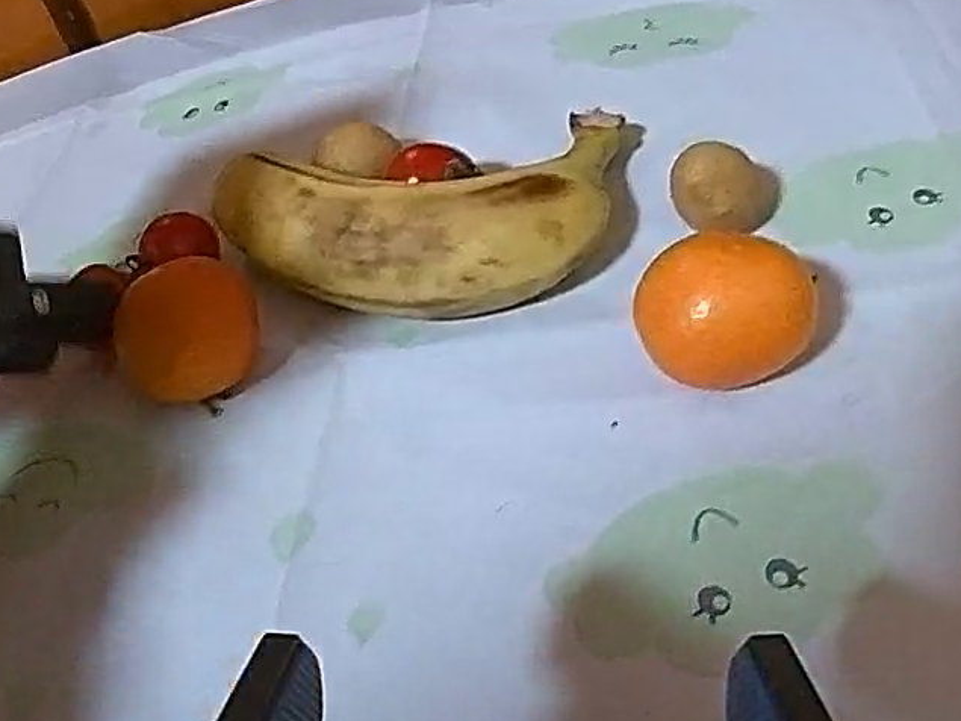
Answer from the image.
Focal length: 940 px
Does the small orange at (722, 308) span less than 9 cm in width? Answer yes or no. yes
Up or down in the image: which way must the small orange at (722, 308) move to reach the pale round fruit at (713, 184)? up
